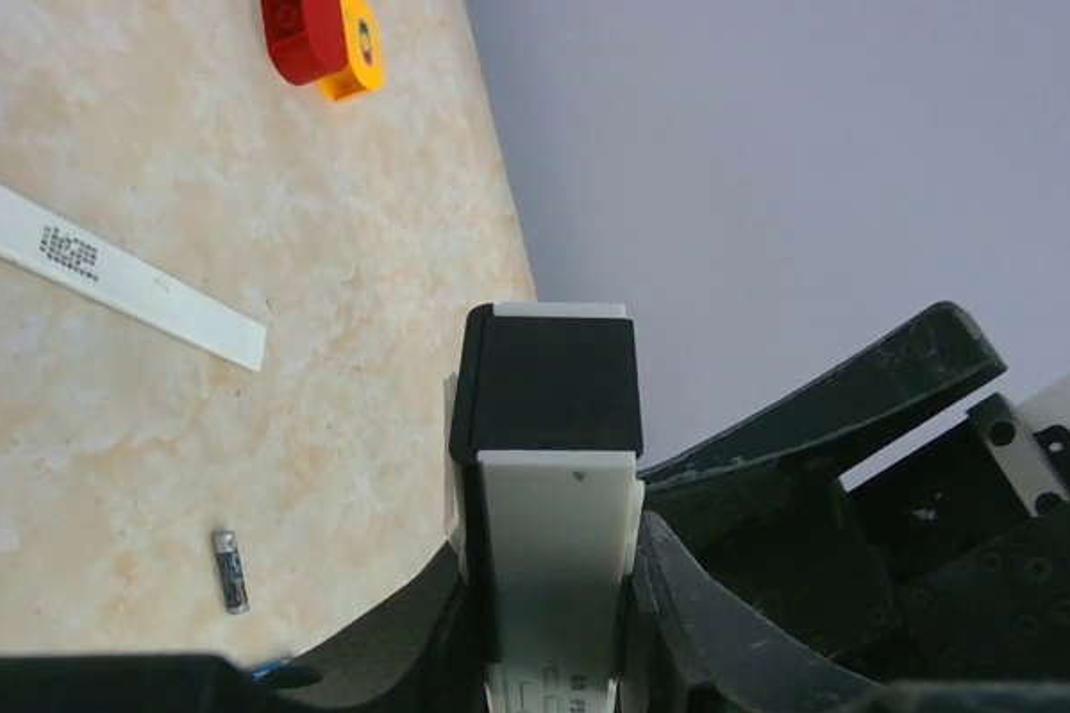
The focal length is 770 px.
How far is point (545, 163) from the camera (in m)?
0.80
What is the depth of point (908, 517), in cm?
19.6
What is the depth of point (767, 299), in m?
0.78
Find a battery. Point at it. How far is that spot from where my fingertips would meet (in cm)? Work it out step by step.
Where the fingertips would meet: pixel (564, 529), depth ≈ 14.9 cm
Battery: pixel (227, 558), depth ≈ 39.1 cm
Ahead = object depth - fingertip depth = 39.1 - 14.9 = 24.2 cm
Right of the fingertips ≈ -17.1 cm
Down from the fingertips ≈ 4.7 cm
Straight-line distance = sqrt(ahead^2 + right^2 + down^2) = sqrt(24.2^2 + (-17.1)^2 + 4.7^2) = 30.0 cm
